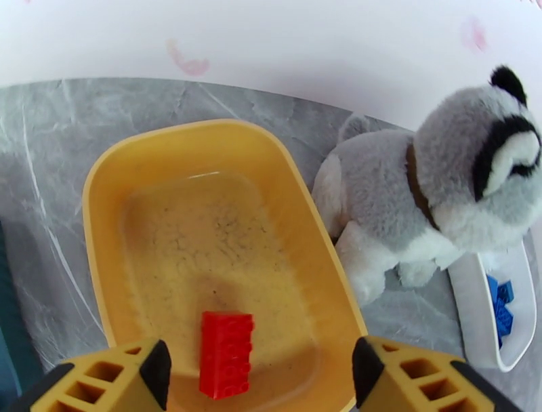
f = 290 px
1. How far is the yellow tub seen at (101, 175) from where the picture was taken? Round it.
Somewhere near 19 cm.
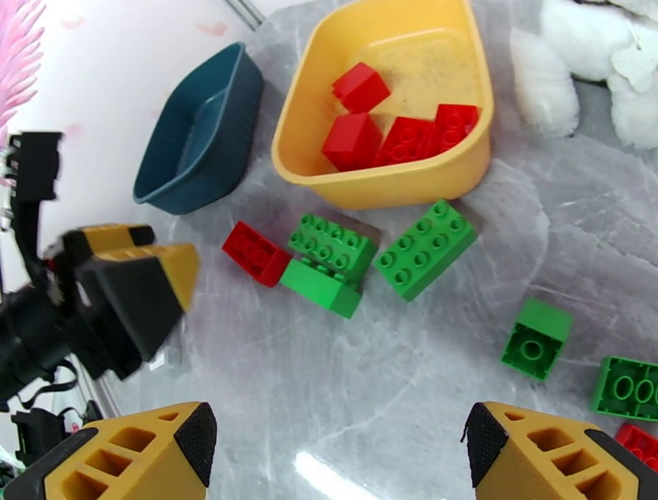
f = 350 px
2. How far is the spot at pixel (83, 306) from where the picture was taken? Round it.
Somewhere near 14 cm.
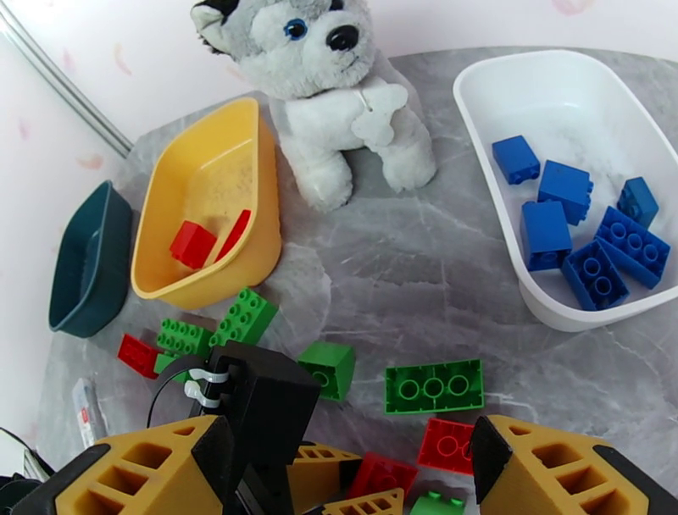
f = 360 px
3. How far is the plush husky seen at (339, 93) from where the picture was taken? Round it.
Somewhere near 24 cm.
